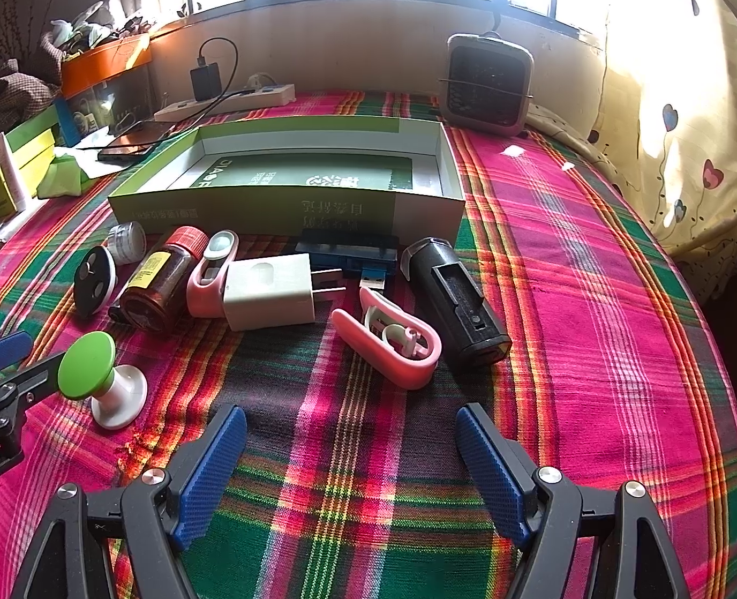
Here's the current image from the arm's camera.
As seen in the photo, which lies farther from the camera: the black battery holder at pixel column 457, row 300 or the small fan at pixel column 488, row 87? I'd go with the small fan.
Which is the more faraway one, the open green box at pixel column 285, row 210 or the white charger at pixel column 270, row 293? My answer is the open green box.
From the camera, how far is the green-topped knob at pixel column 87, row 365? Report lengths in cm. 9.4 cm.
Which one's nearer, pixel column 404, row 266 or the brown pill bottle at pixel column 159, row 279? The brown pill bottle at pixel column 159, row 279, by the look of it.
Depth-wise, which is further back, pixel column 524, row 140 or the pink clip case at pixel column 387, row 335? Pixel column 524, row 140, I'd say.
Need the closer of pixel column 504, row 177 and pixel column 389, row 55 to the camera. Pixel column 504, row 177, it seems.
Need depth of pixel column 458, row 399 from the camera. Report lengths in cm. Roughly 12.6 cm.
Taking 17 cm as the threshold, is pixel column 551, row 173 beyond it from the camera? Yes
